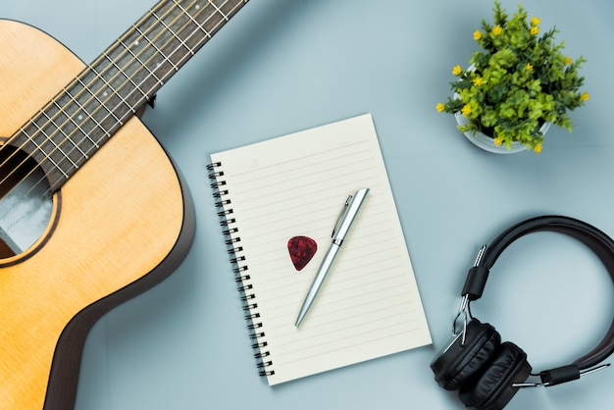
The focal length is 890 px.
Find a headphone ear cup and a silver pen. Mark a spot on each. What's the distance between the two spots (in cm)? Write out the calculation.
Headphone ear cup: pixel (466, 356), depth ≈ 74.0 cm
Silver pen: pixel (333, 247), depth ≈ 78.8 cm
Gap in the image plane ≈ 14.1 cm
Depth gap = 78.8 - 74.0 = 4.8 cm
Distance = √(gap in the image plane² + depth gap²) = √(14.1² + 4.8²) = 14.9 cm
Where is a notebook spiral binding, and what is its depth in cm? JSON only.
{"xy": [240, 270], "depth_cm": 79.5}
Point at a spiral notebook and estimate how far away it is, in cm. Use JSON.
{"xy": [313, 210], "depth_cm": 79.8}
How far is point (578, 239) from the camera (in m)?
0.806
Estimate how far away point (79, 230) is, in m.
0.716
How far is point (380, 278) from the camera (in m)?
0.796
